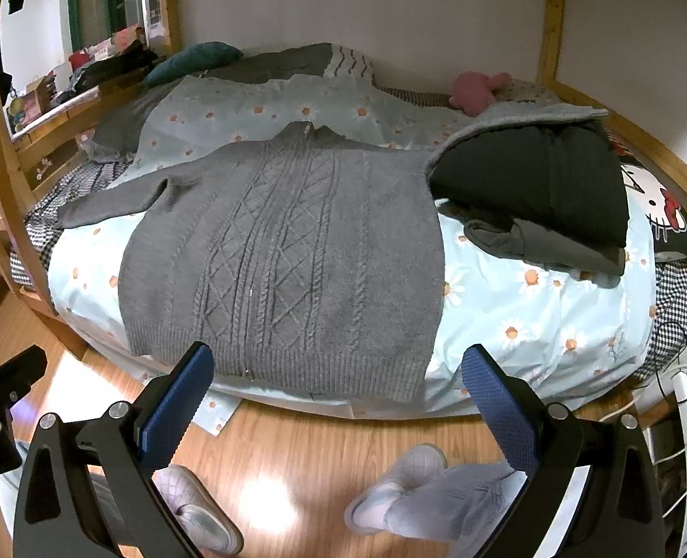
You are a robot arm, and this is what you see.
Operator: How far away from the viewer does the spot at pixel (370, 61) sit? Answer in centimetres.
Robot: About 115.1cm.
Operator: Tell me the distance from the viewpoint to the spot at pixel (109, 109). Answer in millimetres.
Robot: About 737mm.
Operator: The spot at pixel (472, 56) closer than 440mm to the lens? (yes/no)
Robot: No.
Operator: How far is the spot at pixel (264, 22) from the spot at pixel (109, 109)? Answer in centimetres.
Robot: About 83.2cm.
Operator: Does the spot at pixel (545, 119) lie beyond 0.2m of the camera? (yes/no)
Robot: Yes.
